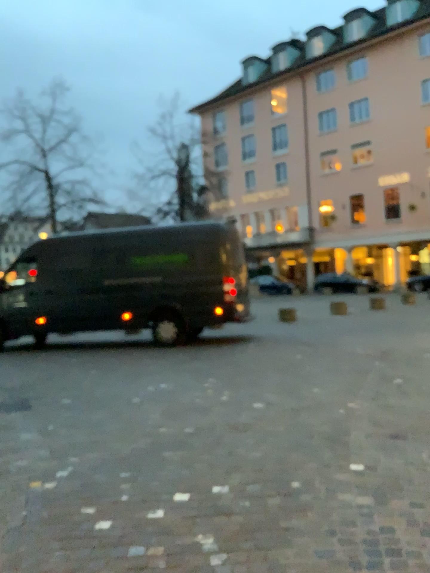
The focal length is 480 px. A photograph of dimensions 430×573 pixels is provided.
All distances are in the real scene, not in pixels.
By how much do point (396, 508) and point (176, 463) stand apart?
1618mm

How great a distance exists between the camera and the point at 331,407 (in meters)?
4.88

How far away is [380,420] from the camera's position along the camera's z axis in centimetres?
436

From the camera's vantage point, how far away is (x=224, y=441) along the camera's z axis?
13.5 feet

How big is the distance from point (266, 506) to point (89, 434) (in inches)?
88.2

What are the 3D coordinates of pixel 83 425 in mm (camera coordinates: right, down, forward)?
(-1316, 1457, 4855)

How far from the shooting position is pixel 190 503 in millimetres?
2996

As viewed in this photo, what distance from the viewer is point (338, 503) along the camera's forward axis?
2.86 metres

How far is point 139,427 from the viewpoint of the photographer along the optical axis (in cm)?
466

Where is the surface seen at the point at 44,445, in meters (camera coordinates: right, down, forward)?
(-1.53, 1.49, 4.36)

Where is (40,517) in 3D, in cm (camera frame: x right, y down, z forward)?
(-106, 145, 295)

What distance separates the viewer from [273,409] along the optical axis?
16.2ft

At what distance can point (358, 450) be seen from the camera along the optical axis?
3697 millimetres

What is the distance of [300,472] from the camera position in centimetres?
335
